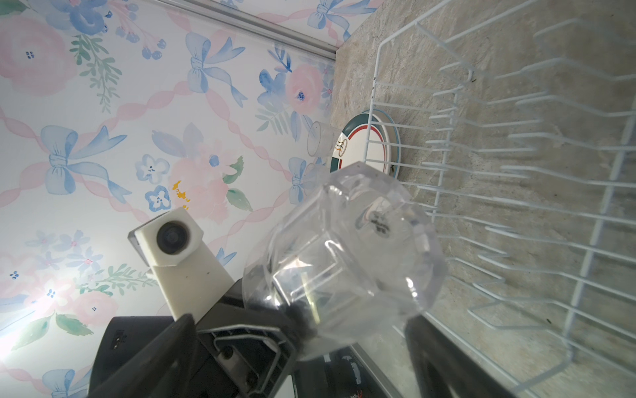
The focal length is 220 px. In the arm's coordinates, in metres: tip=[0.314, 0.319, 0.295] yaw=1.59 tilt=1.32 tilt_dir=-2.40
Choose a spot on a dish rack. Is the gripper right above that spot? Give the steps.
Dish rack: pixel (508, 102)
Where the gripper would land: (602, 305)
Offset right in the picture ≈ -0.006 m
Offset up in the picture ≈ 0.202 m
Picture right, in the arm's axes = (cos(yaw), sin(yaw)) = (cos(1.59), sin(1.59)) = (-0.019, 1.000)
Picture up, in the arm's axes = (-sin(yaw), cos(yaw)) = (-1.000, -0.019)
Move = offset right × picture right + offset up × picture up = -0.006 × (-0.019, 1.000) + 0.202 × (-1.000, -0.019) = (-0.202, -0.010) m
New position = tip + move = (0.314, 0.319) + (-0.202, -0.010) = (0.112, 0.309) m
Distance to move = √((-0.202)² + (-0.010)²) = 0.202 m
Lined up (within 0.02 m)? 0.202 ≥ 0.02, so no
